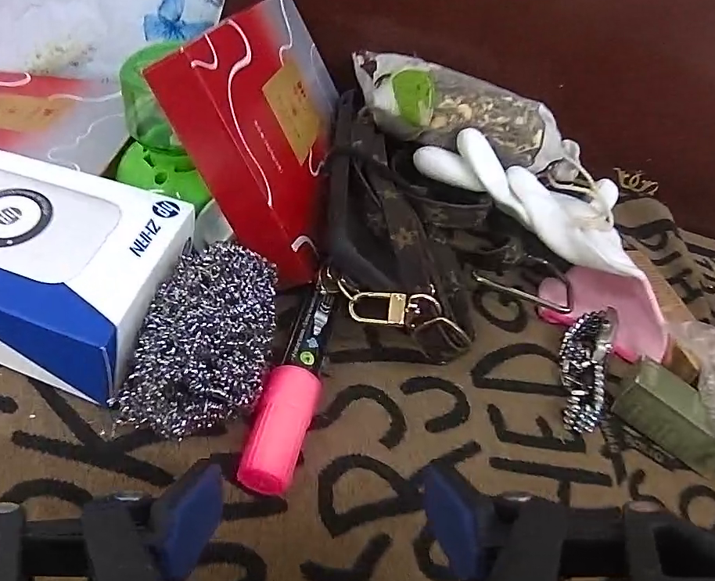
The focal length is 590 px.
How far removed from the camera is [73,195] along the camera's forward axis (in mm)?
194

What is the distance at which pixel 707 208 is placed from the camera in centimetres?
42.2

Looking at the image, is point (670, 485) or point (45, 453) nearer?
point (45, 453)

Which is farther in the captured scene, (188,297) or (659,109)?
(659,109)

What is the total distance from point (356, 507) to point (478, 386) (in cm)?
8.1

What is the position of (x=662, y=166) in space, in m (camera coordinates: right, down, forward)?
(0.231, -0.096, 0.392)

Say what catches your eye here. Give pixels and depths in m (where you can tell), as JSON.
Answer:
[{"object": "letter-patterned mat", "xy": [490, 396], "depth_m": 0.233}, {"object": "white glove", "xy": [522, 192], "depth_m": 0.275}, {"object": "steel wool scourer", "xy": [201, 341], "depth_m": 0.172}, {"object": "green cup", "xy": [154, 130]}, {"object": "pink highlighter", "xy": [279, 427], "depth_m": 0.178}, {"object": "blue-and-white box", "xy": [21, 263], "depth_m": 0.166}]

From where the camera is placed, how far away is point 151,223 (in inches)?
7.72

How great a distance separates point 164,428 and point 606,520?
12.6cm

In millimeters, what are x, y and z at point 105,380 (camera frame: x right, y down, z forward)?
(-77, 27, 164)

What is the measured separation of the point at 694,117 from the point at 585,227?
200 mm

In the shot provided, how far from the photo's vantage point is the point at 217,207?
21.8 cm

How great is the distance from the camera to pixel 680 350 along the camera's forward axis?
240 millimetres

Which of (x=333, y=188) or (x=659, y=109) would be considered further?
(x=659, y=109)

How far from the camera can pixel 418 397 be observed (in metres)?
0.222

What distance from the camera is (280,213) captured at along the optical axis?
0.692 ft

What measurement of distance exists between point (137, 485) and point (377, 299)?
0.352 ft

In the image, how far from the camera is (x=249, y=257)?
19.7cm
